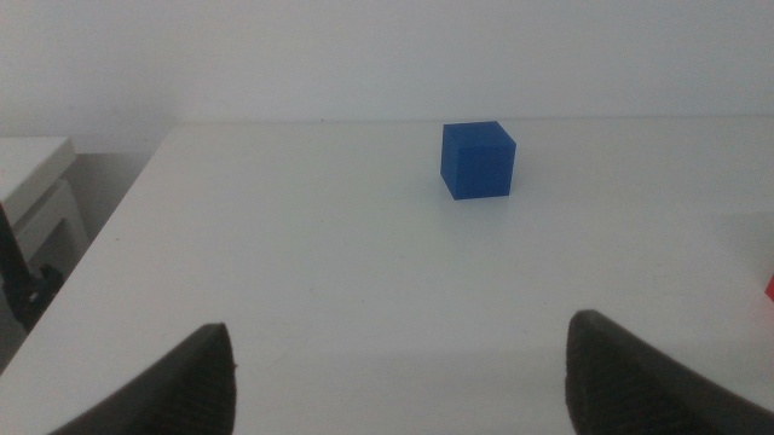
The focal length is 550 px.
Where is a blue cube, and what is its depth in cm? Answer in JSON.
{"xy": [477, 157], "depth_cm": 46.0}
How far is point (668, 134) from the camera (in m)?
0.608
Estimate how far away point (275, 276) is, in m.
0.390
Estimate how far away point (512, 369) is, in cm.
31.8
